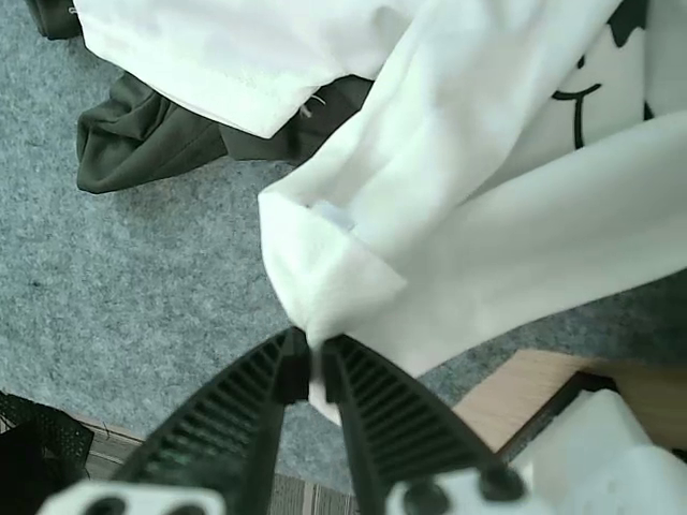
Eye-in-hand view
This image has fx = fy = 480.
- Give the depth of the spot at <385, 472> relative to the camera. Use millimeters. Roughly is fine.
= 82
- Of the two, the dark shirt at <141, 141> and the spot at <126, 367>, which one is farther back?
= spot at <126, 367>
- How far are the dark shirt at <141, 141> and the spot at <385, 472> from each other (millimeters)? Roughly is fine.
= 199
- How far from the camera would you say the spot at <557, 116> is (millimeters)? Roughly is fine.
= 170
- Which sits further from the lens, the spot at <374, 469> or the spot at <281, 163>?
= spot at <281, 163>
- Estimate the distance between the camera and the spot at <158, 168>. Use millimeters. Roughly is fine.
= 230
